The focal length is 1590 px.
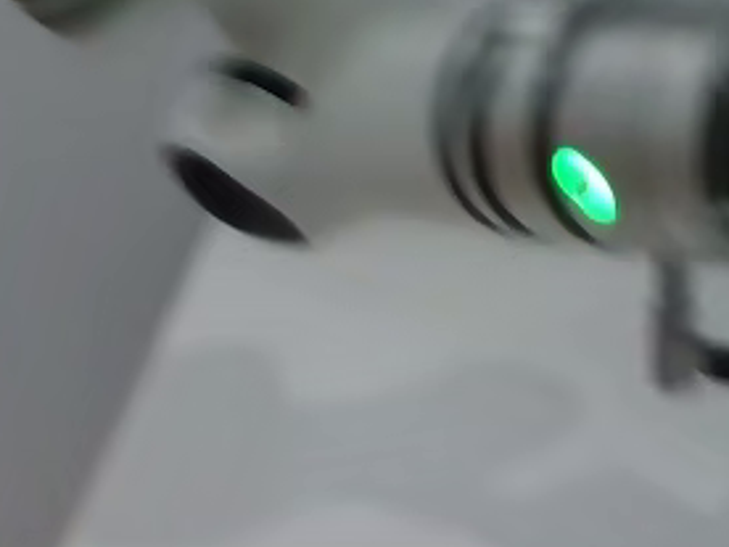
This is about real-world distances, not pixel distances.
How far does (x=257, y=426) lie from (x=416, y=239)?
0.138m

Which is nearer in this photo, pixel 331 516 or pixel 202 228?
pixel 331 516

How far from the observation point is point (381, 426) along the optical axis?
1.814 ft

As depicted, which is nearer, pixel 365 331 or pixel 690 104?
pixel 690 104

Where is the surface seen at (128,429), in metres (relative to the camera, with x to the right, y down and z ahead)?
(-0.081, 0.054, 0.556)

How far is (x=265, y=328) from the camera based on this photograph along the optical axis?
608 millimetres

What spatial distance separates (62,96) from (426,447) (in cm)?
25.3

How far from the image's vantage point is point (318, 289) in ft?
2.070

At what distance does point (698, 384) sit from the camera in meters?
0.568

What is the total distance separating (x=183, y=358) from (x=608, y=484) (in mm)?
166

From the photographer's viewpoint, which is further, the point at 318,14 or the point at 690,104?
the point at 318,14

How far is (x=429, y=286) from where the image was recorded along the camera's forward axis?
0.629m

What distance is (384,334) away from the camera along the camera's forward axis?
0.602m

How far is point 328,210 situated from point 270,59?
39 mm

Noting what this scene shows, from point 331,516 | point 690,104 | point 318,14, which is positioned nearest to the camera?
point 690,104

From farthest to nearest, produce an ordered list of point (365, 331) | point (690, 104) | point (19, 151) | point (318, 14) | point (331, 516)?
point (19, 151)
point (365, 331)
point (331, 516)
point (318, 14)
point (690, 104)

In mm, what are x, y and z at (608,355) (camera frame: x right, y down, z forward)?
(90, 30, 587)

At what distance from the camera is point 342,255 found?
2.140ft

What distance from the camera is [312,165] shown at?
389mm

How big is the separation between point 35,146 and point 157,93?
0.063 metres

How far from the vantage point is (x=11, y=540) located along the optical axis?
839mm

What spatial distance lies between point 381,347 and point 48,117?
20.2 cm

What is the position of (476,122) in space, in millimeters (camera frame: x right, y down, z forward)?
(25, -34, 356)
